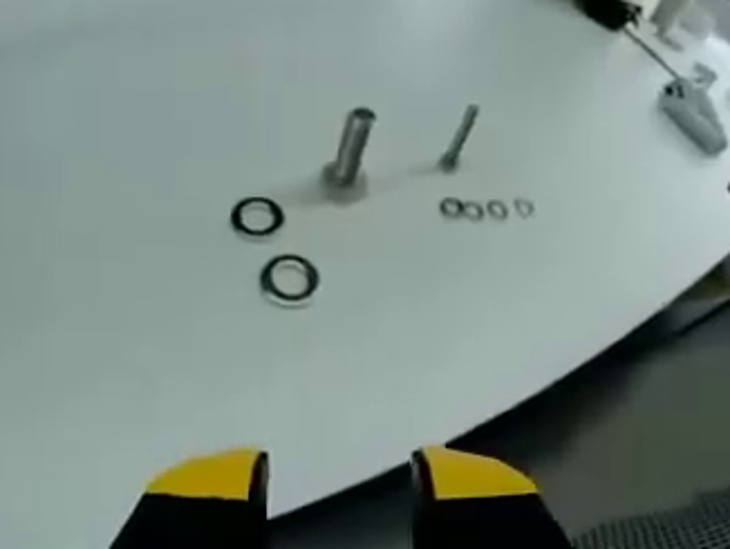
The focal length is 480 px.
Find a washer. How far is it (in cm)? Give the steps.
Pixel: (274, 265)
Endpoints: (263, 266), (315, 292)
Size in pixels = sqrt((315 - 263)^2 + (292 - 266)^2) = 58 px
True size: about 3.6 cm
Distance from the camera = focal length * true size / size in pixels = 480 * 3.6 / 58 = 29.8 cm
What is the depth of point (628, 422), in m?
0.272
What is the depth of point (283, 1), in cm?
51.0
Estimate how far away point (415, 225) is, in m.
0.335
